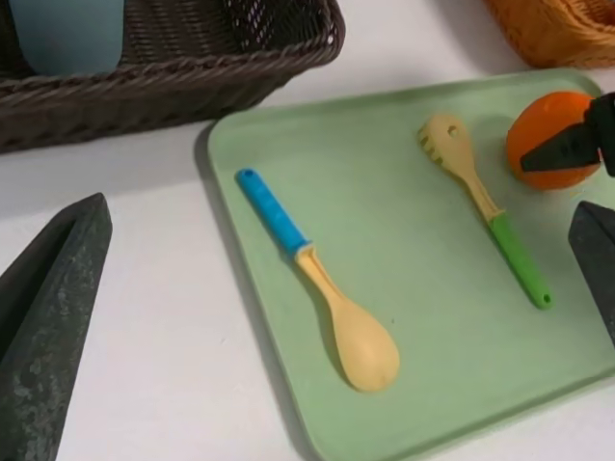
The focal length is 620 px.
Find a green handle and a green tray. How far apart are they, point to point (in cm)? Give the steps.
Green handle: pixel (521, 262), depth ~ 46.3 cm
Green tray: pixel (495, 354), depth ~ 43.1 cm
Gap across the image ~ 6.9 cm
Depth gap = 46.3 - 43.1 = 3.2 cm
Straight-line distance = sqrt(gap across the image**2 + depth gap**2) = sqrt(6.9**2 + 3.2**2) = 7.6 cm
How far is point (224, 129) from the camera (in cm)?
45.9
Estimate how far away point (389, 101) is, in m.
0.518
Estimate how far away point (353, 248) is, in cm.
44.5
